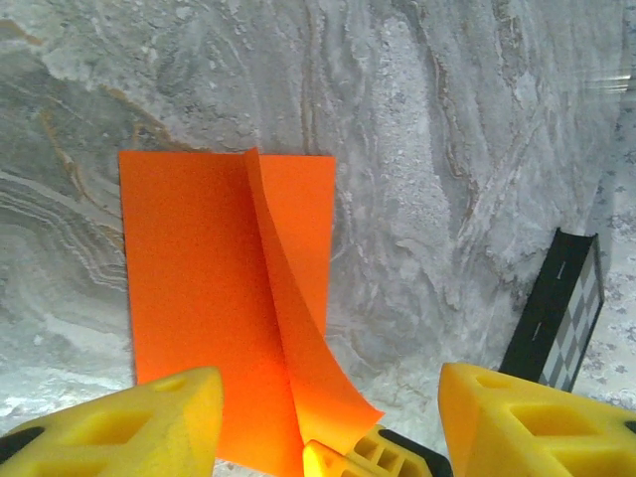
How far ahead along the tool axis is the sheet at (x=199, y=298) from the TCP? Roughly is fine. 2 inches.
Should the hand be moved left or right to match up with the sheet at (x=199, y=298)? Left.
